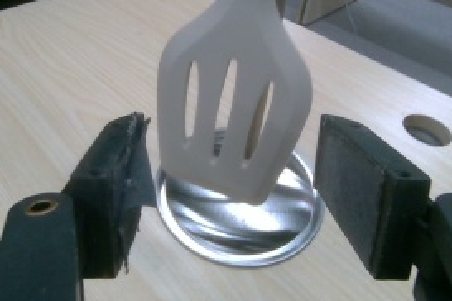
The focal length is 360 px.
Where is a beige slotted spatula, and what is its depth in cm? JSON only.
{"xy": [235, 33], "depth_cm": 14.7}
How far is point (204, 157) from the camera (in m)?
0.19
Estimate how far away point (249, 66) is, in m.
0.15
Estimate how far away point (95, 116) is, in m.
0.39
